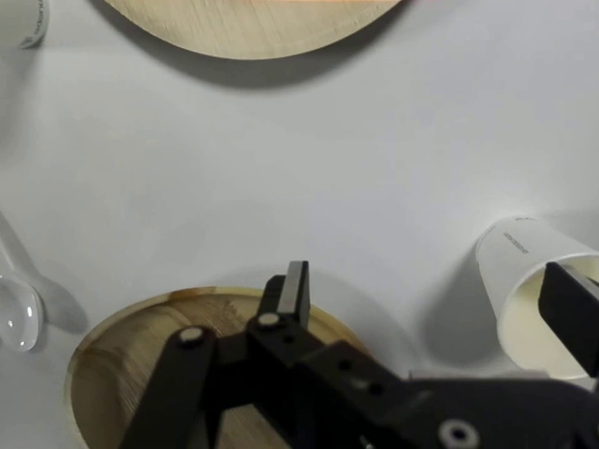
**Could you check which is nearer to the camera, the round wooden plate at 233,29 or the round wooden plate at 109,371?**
The round wooden plate at 233,29.

